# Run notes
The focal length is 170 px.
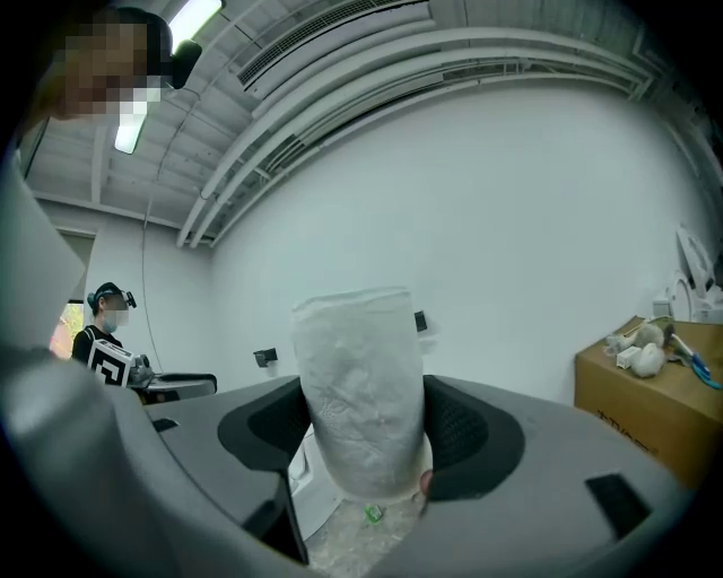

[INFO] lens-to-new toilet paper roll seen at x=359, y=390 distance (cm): 7.7
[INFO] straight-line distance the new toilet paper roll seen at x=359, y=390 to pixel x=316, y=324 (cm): 3.9
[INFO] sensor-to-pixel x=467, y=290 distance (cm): 75.6
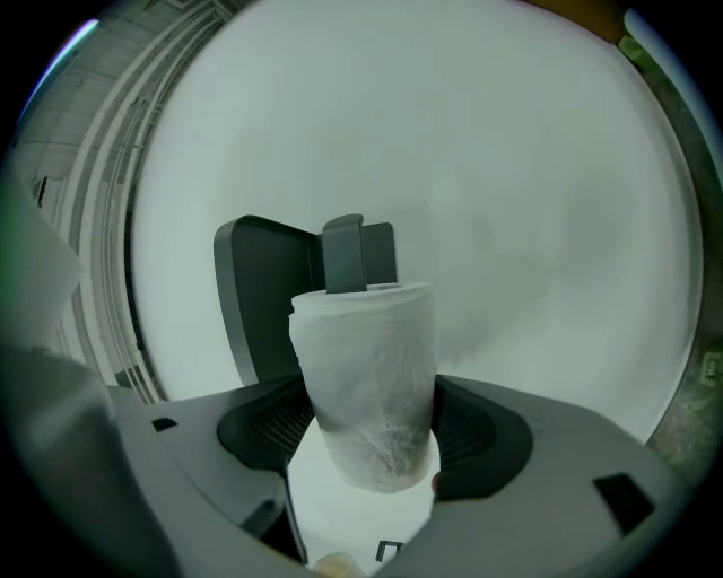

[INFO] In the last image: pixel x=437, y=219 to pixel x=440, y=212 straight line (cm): 0.7
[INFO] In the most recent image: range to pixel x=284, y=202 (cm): 18.1
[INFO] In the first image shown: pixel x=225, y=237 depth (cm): 176.3
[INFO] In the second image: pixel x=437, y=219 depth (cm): 14.5
